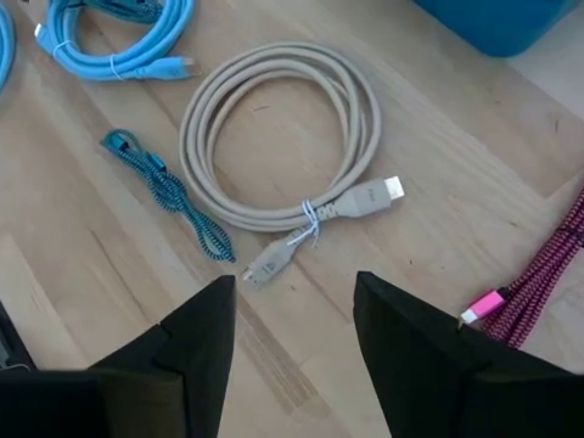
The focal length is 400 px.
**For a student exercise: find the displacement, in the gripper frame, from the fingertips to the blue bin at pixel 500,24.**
right 0.127 m, then up 0.082 m, then forward 0.148 m

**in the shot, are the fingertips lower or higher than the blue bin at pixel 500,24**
lower

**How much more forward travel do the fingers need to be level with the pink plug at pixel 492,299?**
0.104 m

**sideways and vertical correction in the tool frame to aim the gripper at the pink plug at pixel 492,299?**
right 0.128 m, then down 0.068 m

